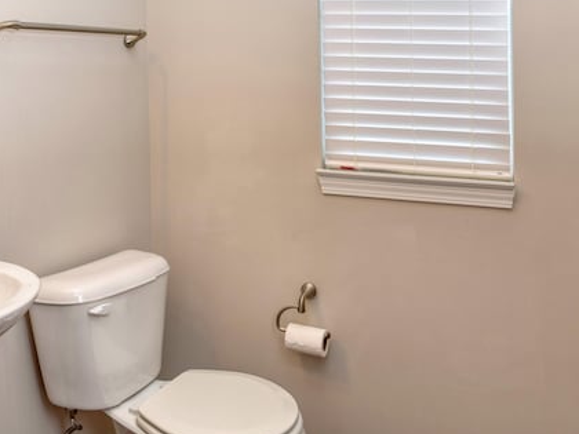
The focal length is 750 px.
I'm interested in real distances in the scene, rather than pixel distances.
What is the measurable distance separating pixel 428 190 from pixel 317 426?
83cm

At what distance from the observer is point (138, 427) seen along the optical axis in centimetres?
201

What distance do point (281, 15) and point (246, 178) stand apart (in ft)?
1.69

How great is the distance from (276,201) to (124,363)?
668mm

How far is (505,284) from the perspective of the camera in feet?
6.80

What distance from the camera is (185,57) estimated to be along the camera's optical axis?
2.40 metres

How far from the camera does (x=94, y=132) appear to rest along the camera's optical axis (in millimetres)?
2279

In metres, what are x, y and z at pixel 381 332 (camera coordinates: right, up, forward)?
(0.27, -0.34, 2.25)

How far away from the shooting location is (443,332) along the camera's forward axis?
7.12 ft

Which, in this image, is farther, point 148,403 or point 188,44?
point 188,44

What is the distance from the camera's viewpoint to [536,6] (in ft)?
6.30

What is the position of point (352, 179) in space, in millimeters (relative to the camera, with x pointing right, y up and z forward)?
(182, 109, 2195)

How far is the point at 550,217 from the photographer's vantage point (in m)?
1.99

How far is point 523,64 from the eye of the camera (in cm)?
196

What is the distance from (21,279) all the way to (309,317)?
37.9 inches

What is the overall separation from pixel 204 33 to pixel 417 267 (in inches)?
38.9

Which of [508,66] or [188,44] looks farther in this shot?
[188,44]

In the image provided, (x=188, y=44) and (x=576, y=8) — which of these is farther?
(x=188, y=44)

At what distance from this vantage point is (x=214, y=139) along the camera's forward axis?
94.2 inches

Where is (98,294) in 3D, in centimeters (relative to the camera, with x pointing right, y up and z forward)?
(-52, -21, 200)

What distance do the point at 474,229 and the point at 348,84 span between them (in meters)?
0.55
